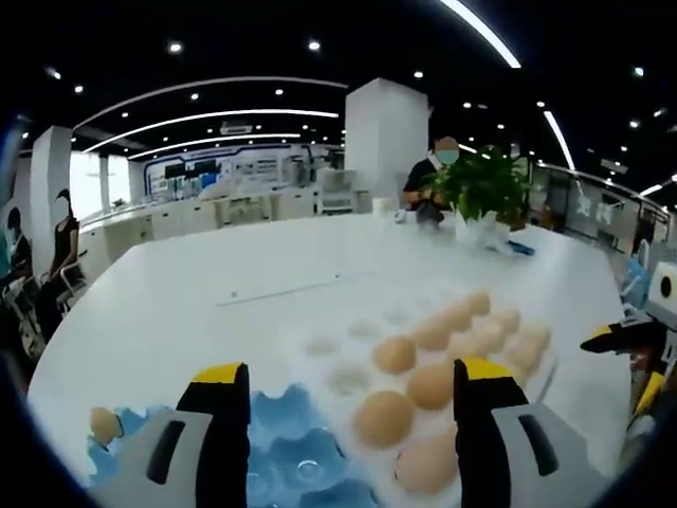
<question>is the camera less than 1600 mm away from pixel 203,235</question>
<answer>Yep.</answer>
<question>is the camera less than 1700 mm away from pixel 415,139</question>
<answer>Nope.</answer>
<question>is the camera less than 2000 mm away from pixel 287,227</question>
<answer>Yep.</answer>
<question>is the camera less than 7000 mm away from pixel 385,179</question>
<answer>Yep.</answer>
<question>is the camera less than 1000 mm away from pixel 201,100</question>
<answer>Nope.</answer>
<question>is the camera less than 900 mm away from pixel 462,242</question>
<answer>Yep.</answer>
